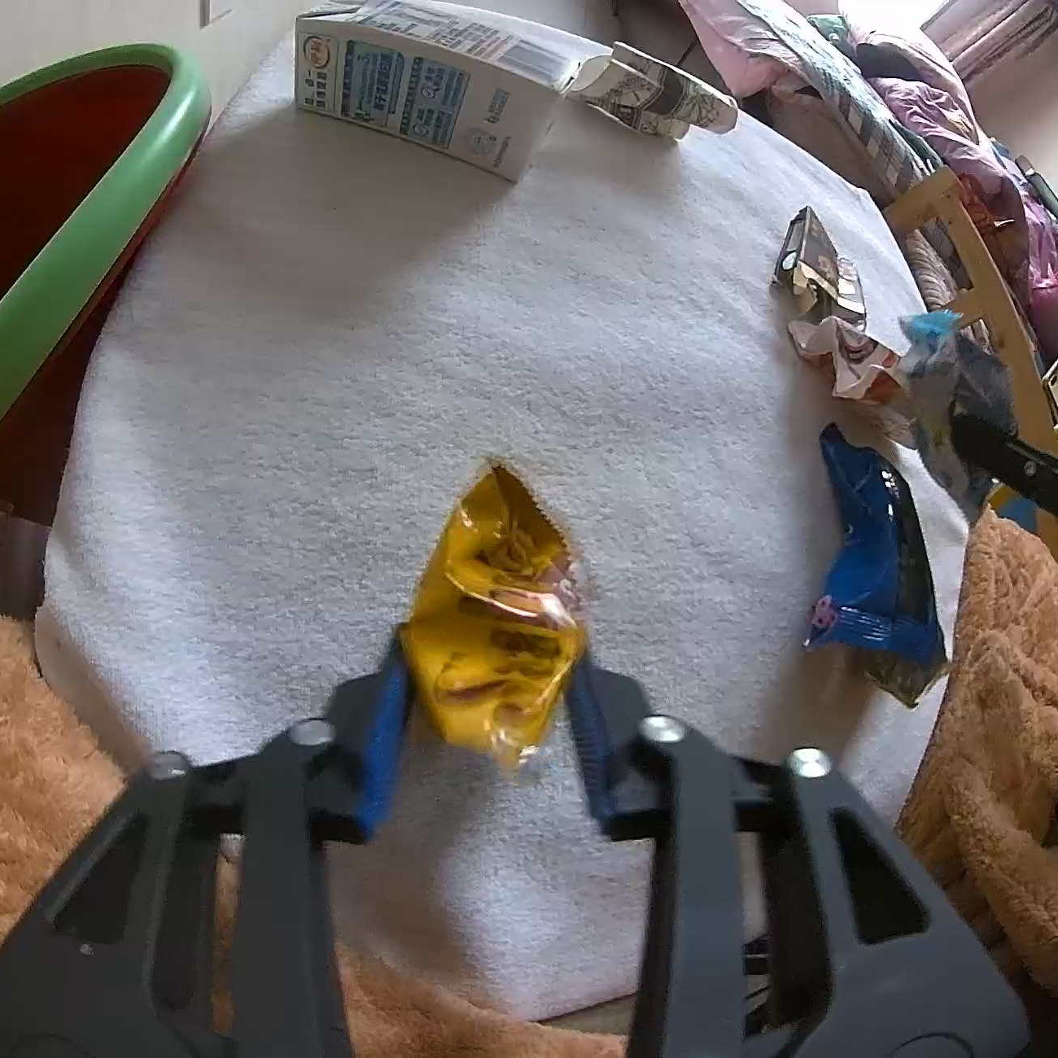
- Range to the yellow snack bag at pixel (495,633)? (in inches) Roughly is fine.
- approx. 4in
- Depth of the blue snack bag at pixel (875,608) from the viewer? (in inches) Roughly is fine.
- approx. 6in
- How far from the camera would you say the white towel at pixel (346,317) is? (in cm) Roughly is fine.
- approx. 14cm
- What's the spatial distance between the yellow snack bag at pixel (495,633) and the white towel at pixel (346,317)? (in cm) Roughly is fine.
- approx. 10cm
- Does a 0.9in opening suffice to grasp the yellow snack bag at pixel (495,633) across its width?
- no
